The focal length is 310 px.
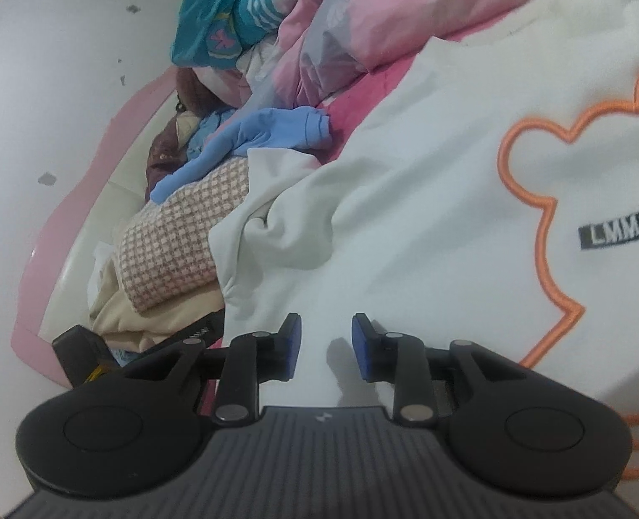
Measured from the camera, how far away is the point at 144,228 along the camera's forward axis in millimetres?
372

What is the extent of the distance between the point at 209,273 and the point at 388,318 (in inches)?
10.45

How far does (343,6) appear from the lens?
0.277 metres

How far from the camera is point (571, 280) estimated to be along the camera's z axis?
7.6cm

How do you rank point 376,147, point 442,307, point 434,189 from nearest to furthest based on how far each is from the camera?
point 442,307 < point 434,189 < point 376,147

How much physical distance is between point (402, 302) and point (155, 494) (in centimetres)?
13.1

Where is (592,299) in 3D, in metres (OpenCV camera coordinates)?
(0.083, 0.013, 0.068)

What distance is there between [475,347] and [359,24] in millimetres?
317

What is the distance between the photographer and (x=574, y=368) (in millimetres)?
67

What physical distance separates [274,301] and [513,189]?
0.182 metres

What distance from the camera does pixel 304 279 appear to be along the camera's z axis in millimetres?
229

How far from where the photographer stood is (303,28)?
1.293 ft

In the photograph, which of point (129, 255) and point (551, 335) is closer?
point (551, 335)

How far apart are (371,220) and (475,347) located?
0.122m

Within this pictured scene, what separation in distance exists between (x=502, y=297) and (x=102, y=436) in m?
0.123

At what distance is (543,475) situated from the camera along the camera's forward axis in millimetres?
34

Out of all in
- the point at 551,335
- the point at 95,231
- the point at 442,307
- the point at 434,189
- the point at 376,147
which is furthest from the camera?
the point at 95,231

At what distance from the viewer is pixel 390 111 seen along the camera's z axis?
0.229 meters

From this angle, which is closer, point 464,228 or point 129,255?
point 464,228

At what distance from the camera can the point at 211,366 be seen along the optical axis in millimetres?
86

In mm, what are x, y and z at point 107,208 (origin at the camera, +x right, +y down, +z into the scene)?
(-851, -201, 1036)

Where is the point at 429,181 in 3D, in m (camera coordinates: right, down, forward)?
(0.059, -0.042, 0.158)

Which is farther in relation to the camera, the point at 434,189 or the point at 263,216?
the point at 263,216
